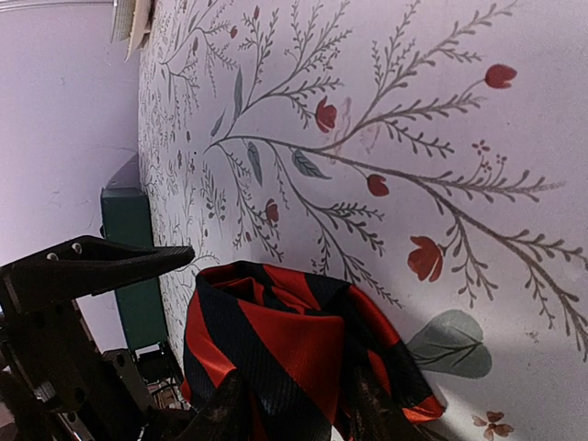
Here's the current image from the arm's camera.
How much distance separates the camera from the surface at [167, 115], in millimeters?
308
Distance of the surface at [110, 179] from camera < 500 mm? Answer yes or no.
No
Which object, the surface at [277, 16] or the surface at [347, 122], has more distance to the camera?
surface at [277, 16]
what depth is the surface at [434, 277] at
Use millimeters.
73
